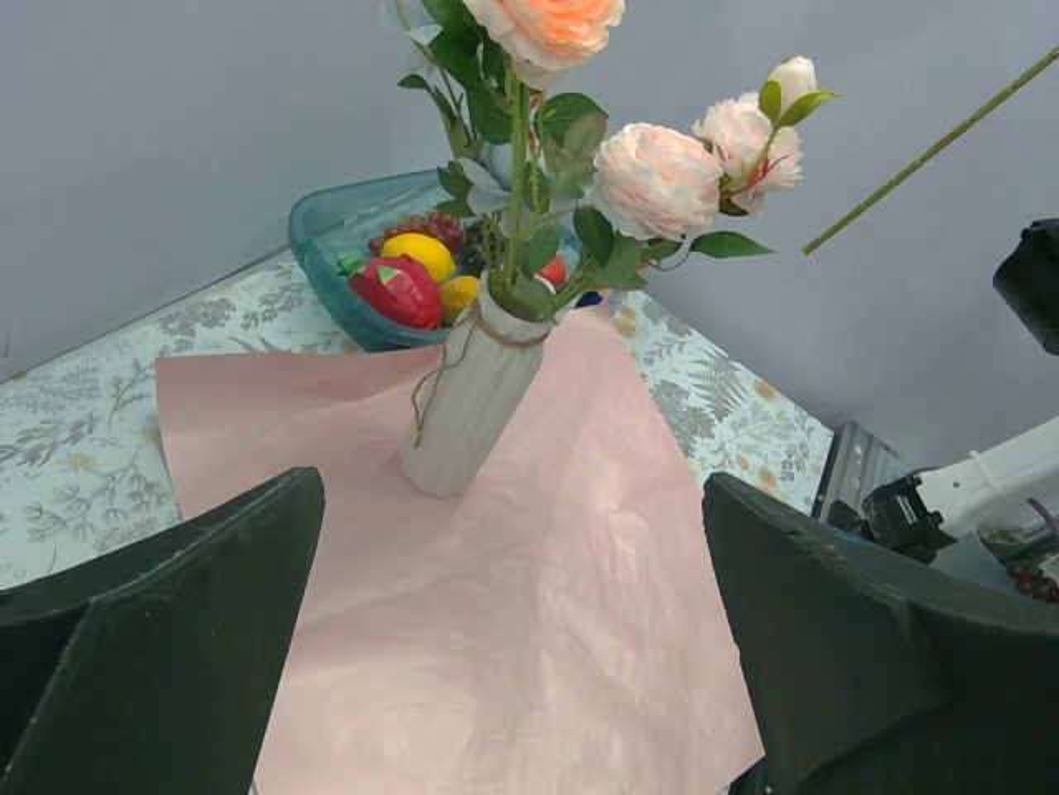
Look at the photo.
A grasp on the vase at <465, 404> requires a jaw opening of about 8 cm.
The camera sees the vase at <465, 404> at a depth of 55 cm.
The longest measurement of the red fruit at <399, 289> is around 10 cm.
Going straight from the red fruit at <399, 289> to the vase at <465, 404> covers 20 cm.
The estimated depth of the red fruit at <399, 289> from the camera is 68 cm.
